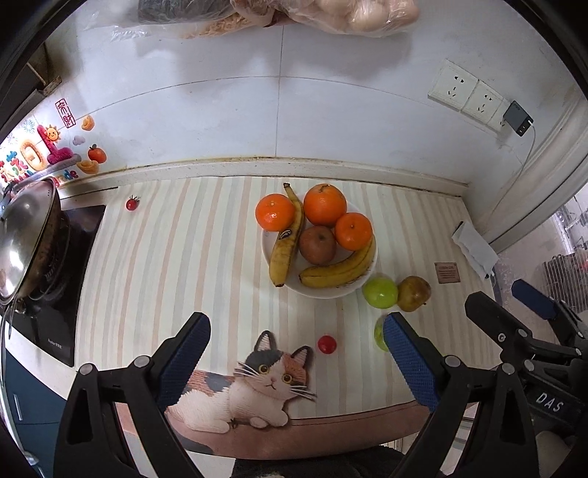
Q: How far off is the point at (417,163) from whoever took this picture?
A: The point at (417,163) sits about 45.9 centimeters away.
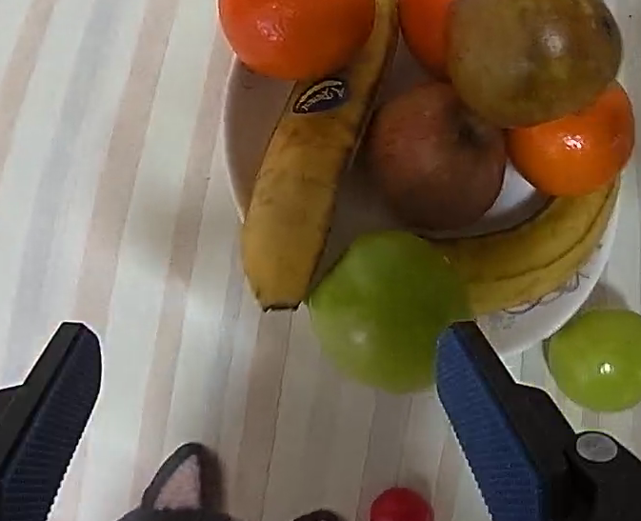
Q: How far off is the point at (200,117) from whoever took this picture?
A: The point at (200,117) sits about 27.4 centimeters away.
